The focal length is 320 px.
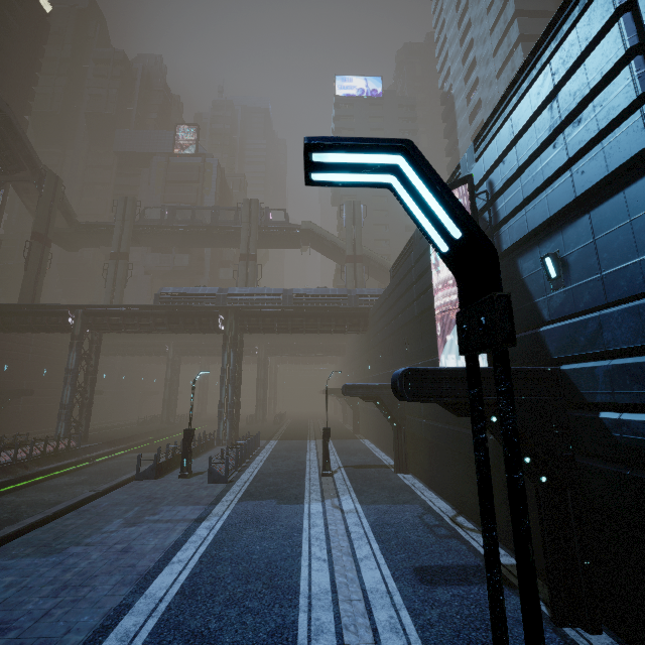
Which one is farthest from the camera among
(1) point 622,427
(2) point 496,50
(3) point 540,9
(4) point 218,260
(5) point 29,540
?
(4) point 218,260

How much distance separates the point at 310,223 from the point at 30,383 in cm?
4045

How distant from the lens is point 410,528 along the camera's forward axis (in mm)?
10719

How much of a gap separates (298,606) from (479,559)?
201 inches

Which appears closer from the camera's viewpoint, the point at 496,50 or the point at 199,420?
the point at 496,50

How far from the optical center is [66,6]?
260ft

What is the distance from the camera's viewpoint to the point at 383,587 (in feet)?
24.6

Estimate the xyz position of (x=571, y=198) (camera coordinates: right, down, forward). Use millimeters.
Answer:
(5257, -2623, 6797)

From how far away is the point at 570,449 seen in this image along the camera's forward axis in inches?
262

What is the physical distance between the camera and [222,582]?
7719 millimetres

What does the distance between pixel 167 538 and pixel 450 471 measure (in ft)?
34.3

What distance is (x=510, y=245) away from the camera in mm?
8875

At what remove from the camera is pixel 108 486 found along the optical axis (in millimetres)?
17031

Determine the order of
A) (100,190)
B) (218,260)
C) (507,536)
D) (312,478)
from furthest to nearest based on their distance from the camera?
(100,190), (218,260), (312,478), (507,536)

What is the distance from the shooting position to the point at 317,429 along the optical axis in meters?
39.5

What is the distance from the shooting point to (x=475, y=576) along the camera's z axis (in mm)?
7895

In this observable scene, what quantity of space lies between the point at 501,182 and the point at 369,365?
2299cm

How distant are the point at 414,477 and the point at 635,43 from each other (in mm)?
17548

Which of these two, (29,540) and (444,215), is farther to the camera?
(29,540)

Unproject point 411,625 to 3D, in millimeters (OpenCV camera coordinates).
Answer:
(1731, 5876, 6258)

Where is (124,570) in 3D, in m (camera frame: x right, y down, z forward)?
(-5.04, 6.32, 8.21)

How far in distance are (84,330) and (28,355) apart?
1677cm

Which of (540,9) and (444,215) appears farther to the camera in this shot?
(540,9)
